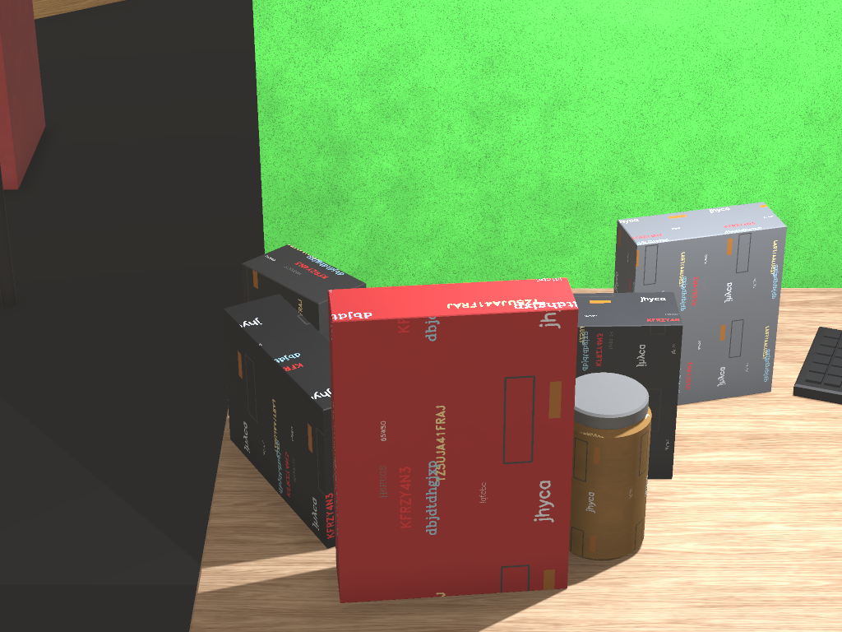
Out of the point at (560, 71) and the point at (666, 392), the one further from the camera is the point at (560, 71).
From the box seen at (452, 437) to the point at (358, 548) it is 0.13 metres.
The image puts the box seen at (452, 437) at a depth of 1.62 metres.
The jar seen at (608, 466) has a depth from the camera of 1.69 metres.
Measured from the camera, the point at (323, 271) is 2.07 metres away.
Between the point at (358, 548) and the point at (507, 153), the object deeper in the scene is the point at (507, 153).
Relative to the camera, the point at (471, 522) sits at a depth of 1.67 metres.
